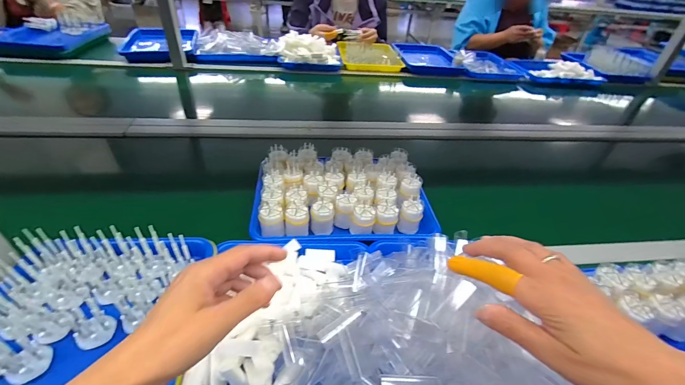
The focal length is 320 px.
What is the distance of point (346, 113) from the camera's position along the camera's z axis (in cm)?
175.8

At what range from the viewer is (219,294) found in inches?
11.62

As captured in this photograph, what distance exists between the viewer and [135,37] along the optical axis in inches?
52.63

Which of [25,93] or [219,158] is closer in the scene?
[219,158]

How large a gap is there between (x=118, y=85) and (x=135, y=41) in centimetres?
81.7

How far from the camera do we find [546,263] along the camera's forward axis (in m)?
0.263

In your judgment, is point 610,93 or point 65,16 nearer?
point 65,16

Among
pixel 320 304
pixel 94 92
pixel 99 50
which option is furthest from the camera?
pixel 94 92

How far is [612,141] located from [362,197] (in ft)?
6.390

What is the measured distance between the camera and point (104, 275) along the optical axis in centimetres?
41.9

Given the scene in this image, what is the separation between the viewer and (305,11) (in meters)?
1.634

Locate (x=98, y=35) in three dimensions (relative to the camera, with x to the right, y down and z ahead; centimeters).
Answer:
(-101.4, -65.4, 134.1)

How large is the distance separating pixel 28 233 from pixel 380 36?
69.60 inches

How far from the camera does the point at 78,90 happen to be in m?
1.803

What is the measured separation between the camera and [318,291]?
43.2 cm

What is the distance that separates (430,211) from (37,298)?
1.930 feet

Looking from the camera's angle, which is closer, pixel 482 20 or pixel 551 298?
pixel 551 298

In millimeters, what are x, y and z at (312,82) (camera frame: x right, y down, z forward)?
(-124, -455, 1333)

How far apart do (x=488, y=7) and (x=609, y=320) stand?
198.1 cm

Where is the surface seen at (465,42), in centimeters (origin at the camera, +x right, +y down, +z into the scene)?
(68.9, -84.3, 181.2)

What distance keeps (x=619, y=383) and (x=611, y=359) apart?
1.4 centimetres

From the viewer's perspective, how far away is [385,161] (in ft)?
2.209

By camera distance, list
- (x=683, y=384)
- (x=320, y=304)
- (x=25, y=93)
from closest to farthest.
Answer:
1. (x=683, y=384)
2. (x=320, y=304)
3. (x=25, y=93)
